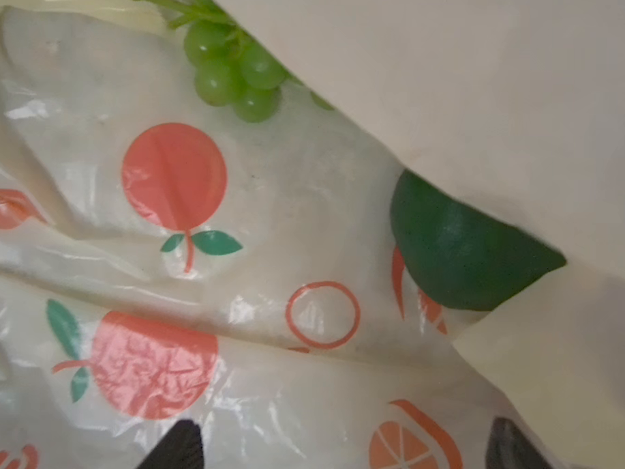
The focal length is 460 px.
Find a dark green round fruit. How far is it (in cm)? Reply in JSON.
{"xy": [476, 259], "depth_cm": 18.3}
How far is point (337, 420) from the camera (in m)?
0.198
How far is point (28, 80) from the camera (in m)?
0.186
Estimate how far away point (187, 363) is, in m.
0.186
